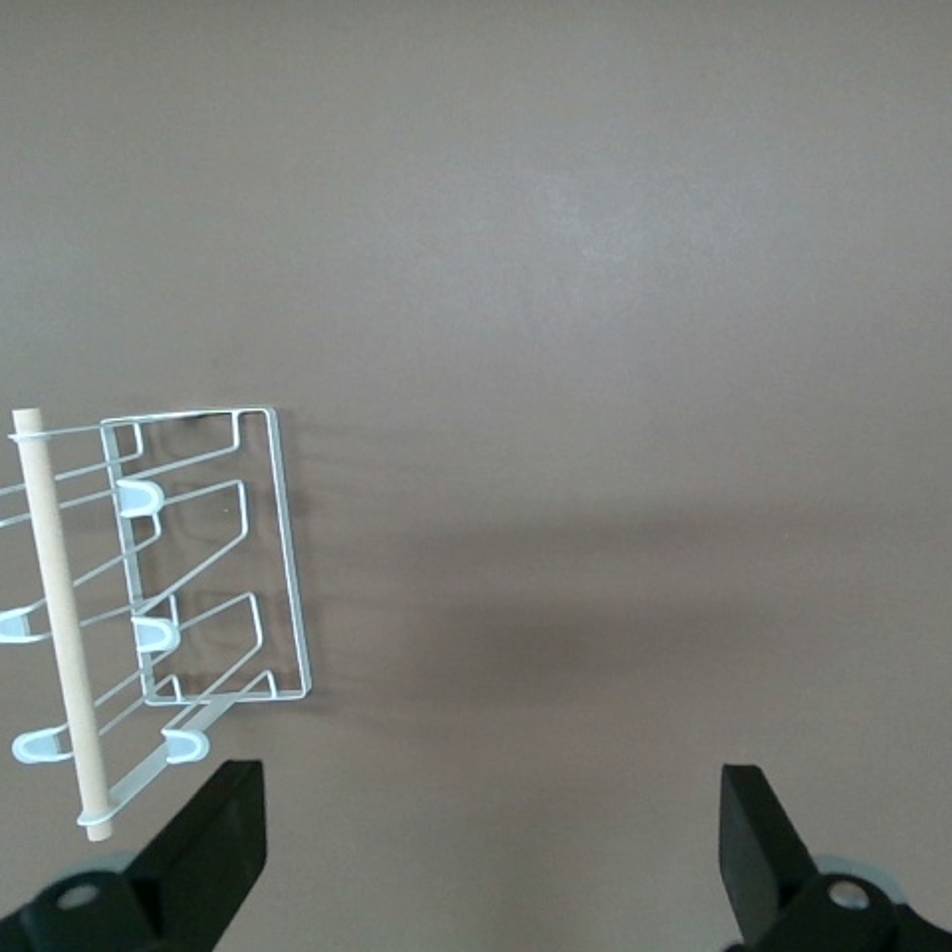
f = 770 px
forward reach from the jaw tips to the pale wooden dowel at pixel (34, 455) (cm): 25.0
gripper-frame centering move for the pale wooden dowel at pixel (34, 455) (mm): 264 left and 56 up
